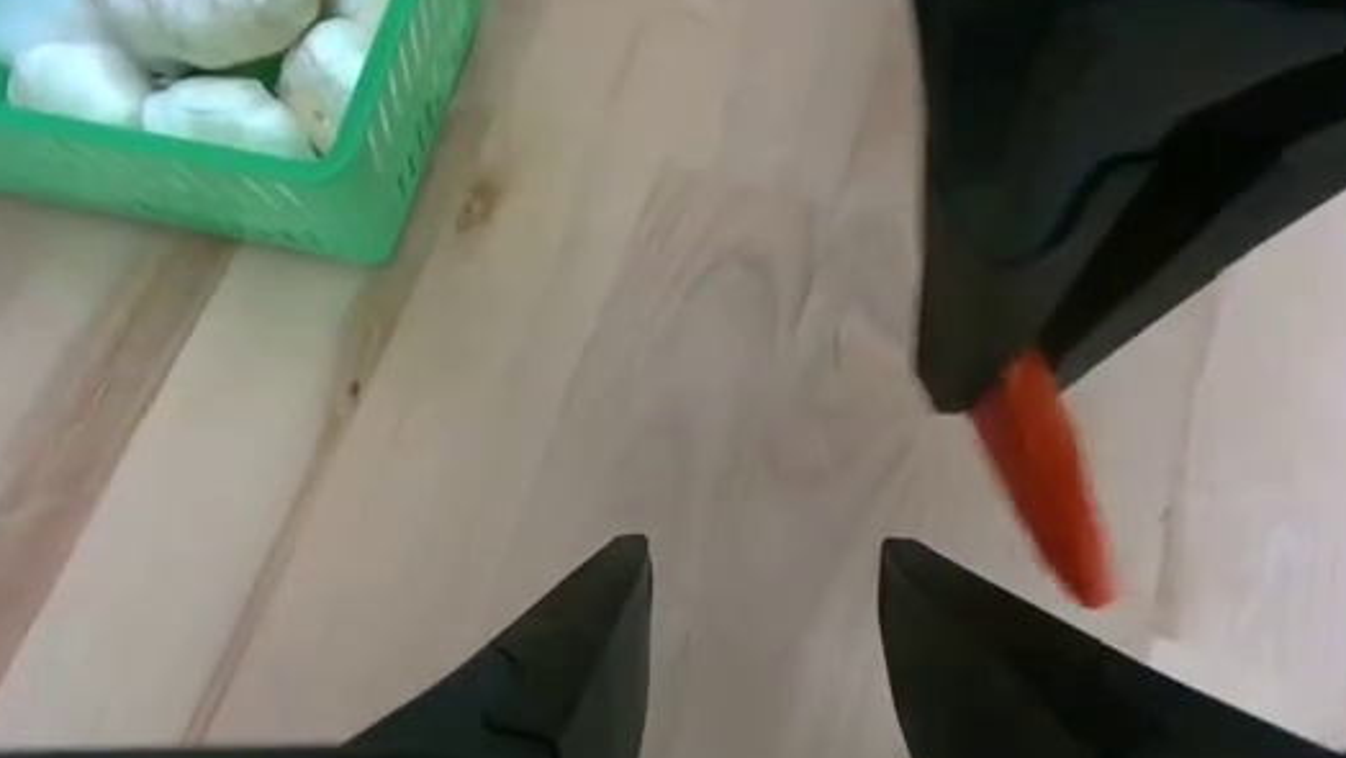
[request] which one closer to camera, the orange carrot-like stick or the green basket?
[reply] orange carrot-like stick
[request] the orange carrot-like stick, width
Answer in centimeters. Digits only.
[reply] 1.1
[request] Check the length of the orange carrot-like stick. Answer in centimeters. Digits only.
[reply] 3.4
